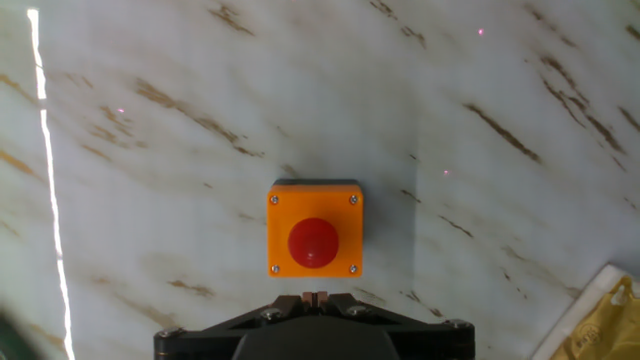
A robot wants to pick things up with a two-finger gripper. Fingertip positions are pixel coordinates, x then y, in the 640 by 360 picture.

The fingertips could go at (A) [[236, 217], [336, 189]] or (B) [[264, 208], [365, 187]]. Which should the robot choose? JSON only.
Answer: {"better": "B", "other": "finger_hits_object"}

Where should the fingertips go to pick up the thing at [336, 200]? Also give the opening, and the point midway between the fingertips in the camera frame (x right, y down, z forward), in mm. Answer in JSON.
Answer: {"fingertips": [[264, 225], [367, 225]], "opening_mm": 90, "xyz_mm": [-7, 43, 395]}

